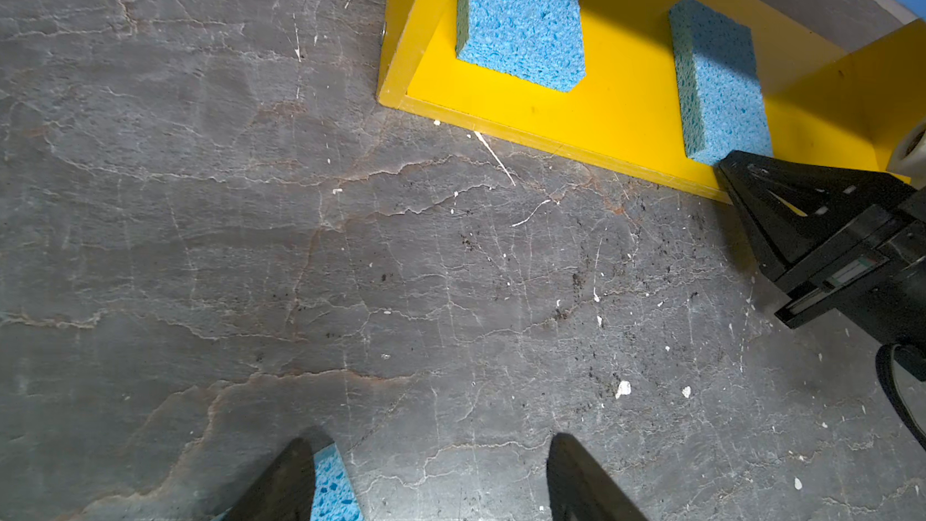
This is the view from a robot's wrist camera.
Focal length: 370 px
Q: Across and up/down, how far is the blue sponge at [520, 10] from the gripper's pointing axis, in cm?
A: right 4.9 centimeters / up 10.8 centimeters
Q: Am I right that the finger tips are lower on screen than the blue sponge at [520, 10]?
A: yes
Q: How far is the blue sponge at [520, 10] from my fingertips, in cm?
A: 21.6 centimeters
